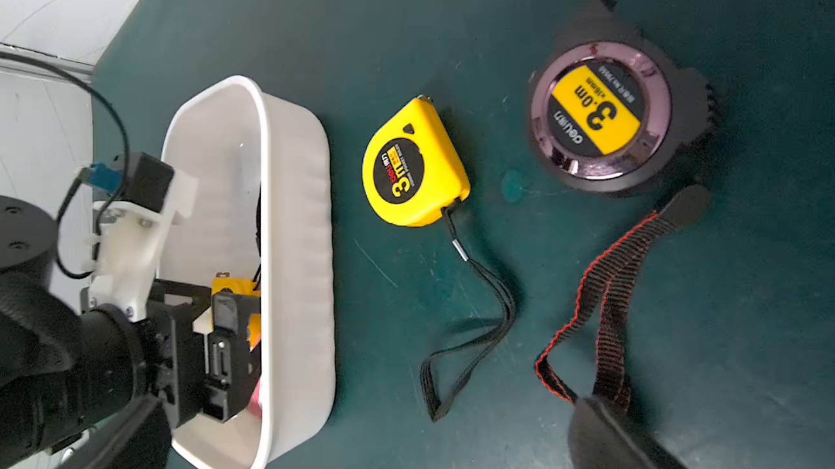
Question: How much is the width of the yellow tape measure at x=416, y=179 in millimeters? No need to be exact. Number only.
Answer: 55

Question: quick check: the yellow tape measure at x=416, y=179 or the white storage box closer to cam?
Answer: yellow tape measure

Question: What's the depth of the black tape measure at x=622, y=120 in this frame in millimeters? No need to be exact. Number only.
Answer: 156

